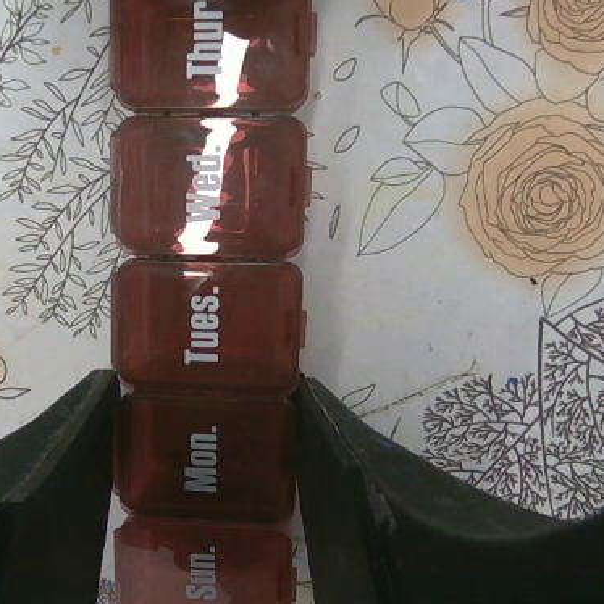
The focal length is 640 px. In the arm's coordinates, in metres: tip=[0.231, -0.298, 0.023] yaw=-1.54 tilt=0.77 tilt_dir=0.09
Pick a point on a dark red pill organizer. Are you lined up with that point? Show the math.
Dark red pill organizer: pixel (212, 16)
Where the gripper would land if it went straight down: (206, 389)
Gap right in the picture ≈ 0.002 m
Gap up in the picture ≈ 0.077 m
Picture right, in the arm's axes = (cos(yaw), sin(yaw)) = (cos(-1.54), sin(-1.54)) = (0.031, -1.000)
Picture up, in the arm's axes = (-sin(yaw), cos(yaw)) = (1.000, 0.031)
Move = gap right · picture right + gap up · picture up = 0.002 · (0.031, -1.000) + 0.077 · (1.000, 0.031) = (0.077, 0.000) m
New position = tip + move = (0.231, -0.298) + (0.077, 0.000) = (0.308, -0.298) m
Length of the move = √(0.077² + 0.000²) = 0.077 m
Lined up (within 0.02 m)? 0.077 ≥ 0.02, so no
